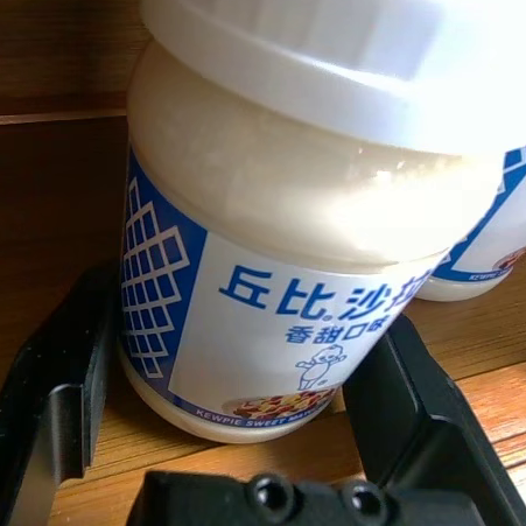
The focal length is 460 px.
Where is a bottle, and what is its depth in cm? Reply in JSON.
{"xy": [318, 149], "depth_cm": 5.3}
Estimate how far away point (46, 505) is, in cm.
7.2
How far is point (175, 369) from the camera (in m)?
0.08
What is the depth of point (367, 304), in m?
0.07
